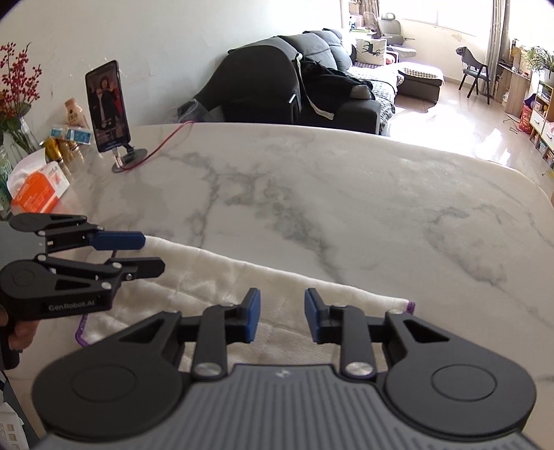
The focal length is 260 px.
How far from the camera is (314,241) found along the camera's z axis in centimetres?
25.1

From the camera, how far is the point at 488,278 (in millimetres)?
192

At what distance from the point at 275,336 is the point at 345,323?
11.3 cm

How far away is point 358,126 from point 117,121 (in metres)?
0.946

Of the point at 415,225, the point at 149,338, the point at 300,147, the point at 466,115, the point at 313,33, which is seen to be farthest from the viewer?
the point at 466,115

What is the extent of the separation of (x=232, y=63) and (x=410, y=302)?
118.6cm

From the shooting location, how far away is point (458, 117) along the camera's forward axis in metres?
2.282

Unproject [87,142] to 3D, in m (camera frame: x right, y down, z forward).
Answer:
(-0.584, -0.264, 0.560)

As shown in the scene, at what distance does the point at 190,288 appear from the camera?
8.38 inches

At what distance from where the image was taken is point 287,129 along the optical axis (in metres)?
0.426

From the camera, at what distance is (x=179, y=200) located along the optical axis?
0.321 metres

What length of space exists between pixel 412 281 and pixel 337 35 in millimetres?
3122

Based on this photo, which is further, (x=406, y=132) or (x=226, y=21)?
(x=406, y=132)

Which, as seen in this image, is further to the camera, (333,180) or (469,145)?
(469,145)

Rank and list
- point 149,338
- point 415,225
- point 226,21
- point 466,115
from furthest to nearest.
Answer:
point 466,115
point 226,21
point 415,225
point 149,338

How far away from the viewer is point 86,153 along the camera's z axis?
537 millimetres

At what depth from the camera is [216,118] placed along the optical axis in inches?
44.45

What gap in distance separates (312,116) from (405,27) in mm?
4074

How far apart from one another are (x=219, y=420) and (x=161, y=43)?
1212 millimetres

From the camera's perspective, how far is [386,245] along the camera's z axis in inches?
9.30

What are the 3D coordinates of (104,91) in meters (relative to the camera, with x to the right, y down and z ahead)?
(-0.326, -0.252, 0.328)

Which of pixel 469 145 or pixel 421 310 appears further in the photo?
pixel 469 145

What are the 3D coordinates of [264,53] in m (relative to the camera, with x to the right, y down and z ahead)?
(-0.092, -0.772, 0.920)
